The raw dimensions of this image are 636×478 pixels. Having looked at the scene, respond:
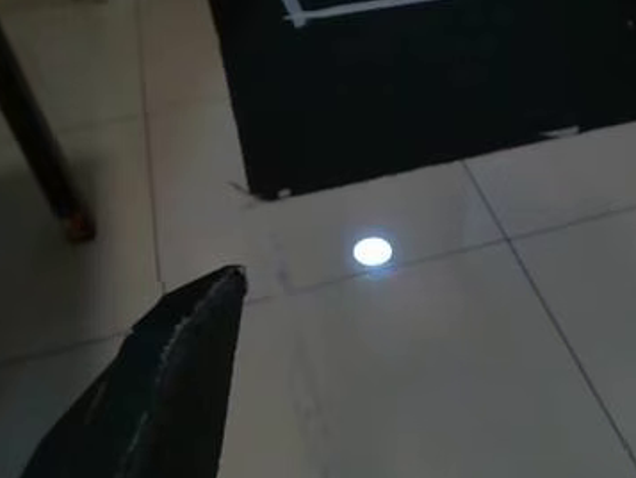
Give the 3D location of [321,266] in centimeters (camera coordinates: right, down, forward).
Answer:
(0.7, 4.1, 114.0)

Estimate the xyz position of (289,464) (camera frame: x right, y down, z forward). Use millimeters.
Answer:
(-33, 277, 931)

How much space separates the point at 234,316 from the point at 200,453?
0.021 metres

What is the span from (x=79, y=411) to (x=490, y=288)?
102.7cm

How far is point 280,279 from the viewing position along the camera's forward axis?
113.4cm

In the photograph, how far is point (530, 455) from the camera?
0.893 metres

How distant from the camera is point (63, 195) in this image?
1172 millimetres

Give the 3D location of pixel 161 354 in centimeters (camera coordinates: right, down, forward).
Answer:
(-1.7, 1.3, 8.4)

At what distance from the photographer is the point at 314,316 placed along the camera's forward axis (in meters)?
1.077

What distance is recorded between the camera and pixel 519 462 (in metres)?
0.888

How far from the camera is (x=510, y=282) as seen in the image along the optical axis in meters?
1.072

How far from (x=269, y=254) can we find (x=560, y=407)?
49.6 cm

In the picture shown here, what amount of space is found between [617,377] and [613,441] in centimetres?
9.4

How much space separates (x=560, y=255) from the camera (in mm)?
1095

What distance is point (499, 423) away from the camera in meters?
0.924

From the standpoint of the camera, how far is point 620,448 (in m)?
0.881
